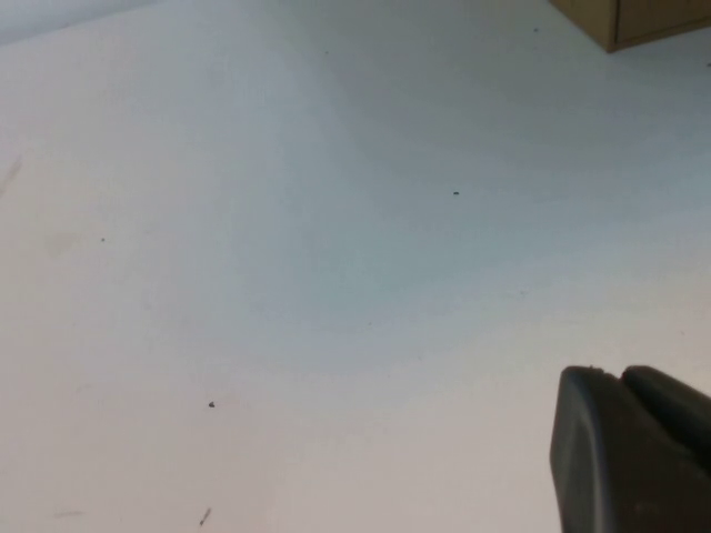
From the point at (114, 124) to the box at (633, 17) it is 14.0 in.
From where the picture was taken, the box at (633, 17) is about 15.9 in away.
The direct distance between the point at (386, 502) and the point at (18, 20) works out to 25.3 in.
